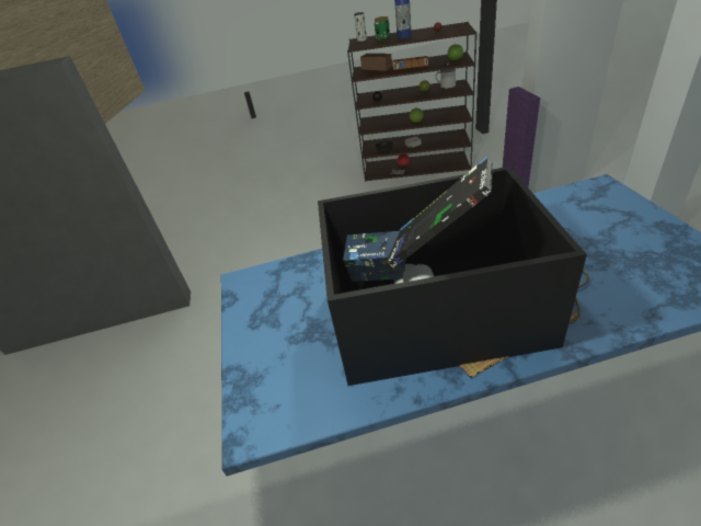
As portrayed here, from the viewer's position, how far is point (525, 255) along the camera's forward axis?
86.2cm

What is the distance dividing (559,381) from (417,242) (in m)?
1.047

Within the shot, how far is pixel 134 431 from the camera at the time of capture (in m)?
1.546

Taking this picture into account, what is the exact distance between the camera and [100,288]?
185.6cm

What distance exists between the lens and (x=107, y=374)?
1.773 m

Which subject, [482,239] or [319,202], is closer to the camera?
[319,202]

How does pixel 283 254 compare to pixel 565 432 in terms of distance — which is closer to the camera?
pixel 565 432

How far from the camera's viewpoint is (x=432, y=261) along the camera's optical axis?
39.81 inches

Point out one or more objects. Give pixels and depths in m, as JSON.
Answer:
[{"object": "book", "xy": [441, 212], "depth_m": 0.717}, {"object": "box", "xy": [371, 256], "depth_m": 0.846}]

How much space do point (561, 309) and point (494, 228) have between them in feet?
0.952

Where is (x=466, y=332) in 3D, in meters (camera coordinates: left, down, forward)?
(-0.197, 0.119, 0.738)

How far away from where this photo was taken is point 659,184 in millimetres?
1692

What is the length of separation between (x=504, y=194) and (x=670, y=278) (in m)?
0.375

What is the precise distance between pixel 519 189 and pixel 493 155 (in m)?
2.061

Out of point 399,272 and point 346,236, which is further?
point 346,236

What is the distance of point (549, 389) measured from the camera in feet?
4.737

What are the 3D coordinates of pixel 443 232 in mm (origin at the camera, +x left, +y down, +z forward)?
(-206, -67, 963)

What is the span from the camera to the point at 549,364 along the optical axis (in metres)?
0.772
